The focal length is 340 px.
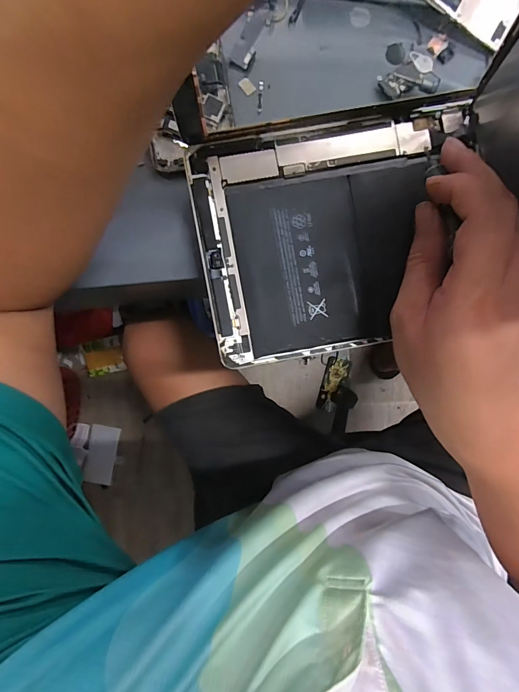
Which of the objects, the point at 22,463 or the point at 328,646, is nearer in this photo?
the point at 22,463

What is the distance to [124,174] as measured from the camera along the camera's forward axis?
16.9 centimetres

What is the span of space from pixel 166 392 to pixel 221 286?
276 mm

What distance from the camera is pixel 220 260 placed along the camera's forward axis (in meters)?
0.25

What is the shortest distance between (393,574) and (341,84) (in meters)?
0.38

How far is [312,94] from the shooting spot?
28.0 centimetres

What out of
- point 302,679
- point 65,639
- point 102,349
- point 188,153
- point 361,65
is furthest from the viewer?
point 102,349

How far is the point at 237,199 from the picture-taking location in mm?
256

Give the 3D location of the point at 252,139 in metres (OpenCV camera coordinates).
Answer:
(-0.005, -0.155, 0.255)

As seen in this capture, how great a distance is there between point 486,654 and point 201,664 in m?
0.16

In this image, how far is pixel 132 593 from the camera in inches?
7.71

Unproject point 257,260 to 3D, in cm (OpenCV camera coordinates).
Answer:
(-0.2, -6.4, 25.6)

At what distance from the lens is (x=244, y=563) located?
0.23 meters

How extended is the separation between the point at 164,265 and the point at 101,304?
2.192 feet

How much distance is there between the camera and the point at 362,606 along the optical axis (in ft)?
0.70

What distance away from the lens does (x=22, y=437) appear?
17.6 cm

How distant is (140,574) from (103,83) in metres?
0.25

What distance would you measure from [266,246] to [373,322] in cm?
9.9

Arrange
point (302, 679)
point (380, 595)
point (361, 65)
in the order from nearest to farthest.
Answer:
point (302, 679)
point (380, 595)
point (361, 65)

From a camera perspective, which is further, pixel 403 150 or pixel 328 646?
pixel 403 150

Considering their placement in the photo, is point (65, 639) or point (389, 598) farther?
point (389, 598)

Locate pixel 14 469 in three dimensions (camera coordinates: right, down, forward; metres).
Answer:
(-0.122, 0.062, 0.170)

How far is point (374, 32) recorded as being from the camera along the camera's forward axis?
278mm
